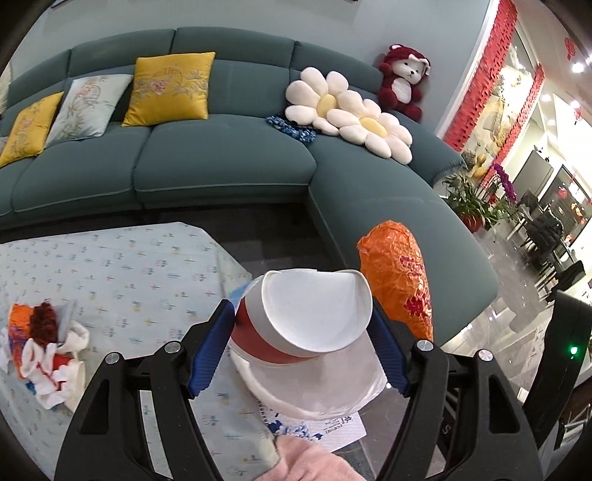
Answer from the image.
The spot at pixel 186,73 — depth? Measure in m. ~0.747 m
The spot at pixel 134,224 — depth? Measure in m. ~0.828 m
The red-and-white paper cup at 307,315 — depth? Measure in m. ~0.091 m
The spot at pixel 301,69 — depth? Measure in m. ~1.095 m
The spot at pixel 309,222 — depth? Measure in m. ~1.212 m
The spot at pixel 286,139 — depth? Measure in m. ~0.906 m
